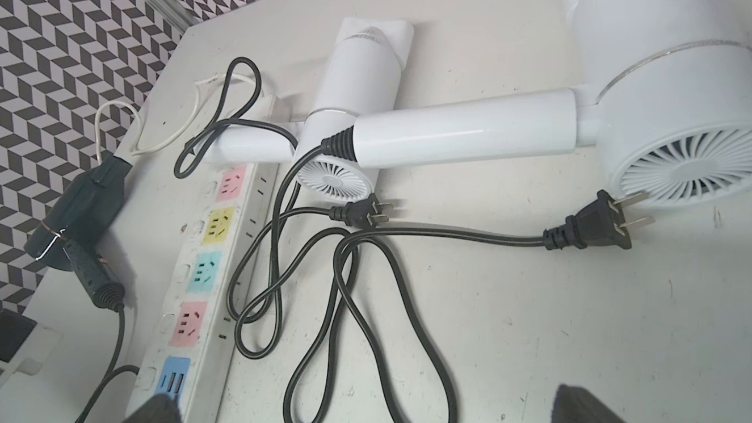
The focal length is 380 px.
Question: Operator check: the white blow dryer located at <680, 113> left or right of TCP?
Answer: right

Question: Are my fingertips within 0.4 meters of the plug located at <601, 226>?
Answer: yes

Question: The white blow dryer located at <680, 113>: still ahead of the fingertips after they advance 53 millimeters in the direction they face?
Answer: yes

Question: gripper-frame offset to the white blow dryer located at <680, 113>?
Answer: right by 0.142 meters, up by 0.042 meters and forward by 0.097 meters

